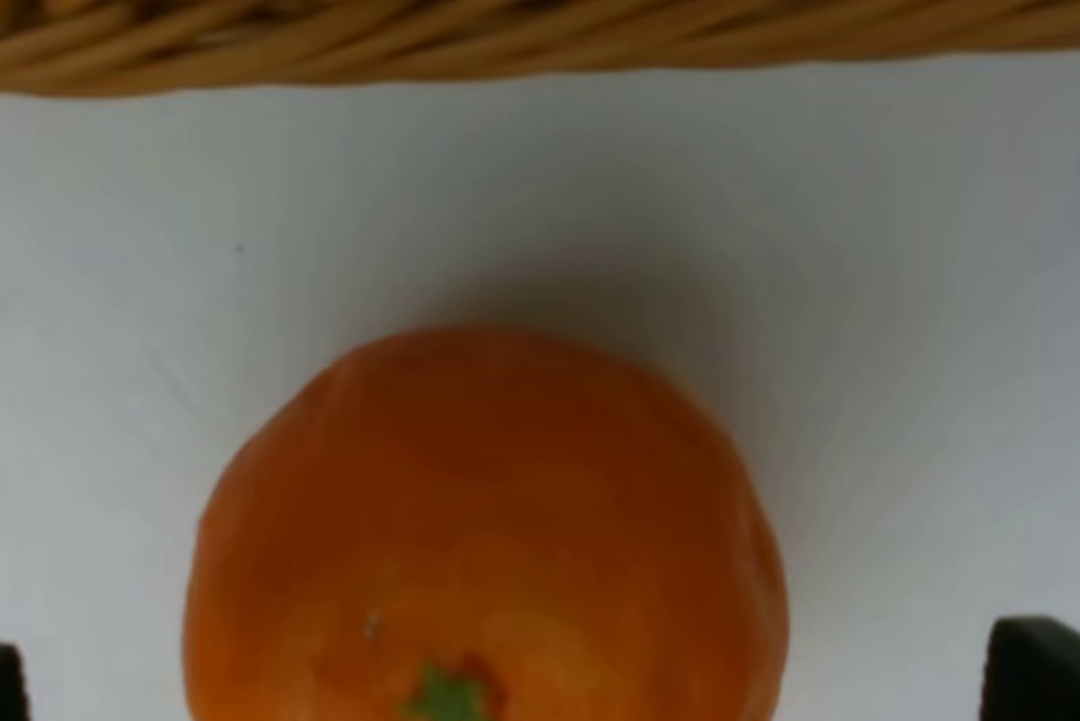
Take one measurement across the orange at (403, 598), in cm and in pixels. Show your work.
Real size: about 7.3 cm
Endpoints: (186, 598), (784, 598)
Size in the image = 784 - 186 = 598 px
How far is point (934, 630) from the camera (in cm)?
18.9
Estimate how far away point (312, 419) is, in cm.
15.3
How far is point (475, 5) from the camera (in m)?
0.109
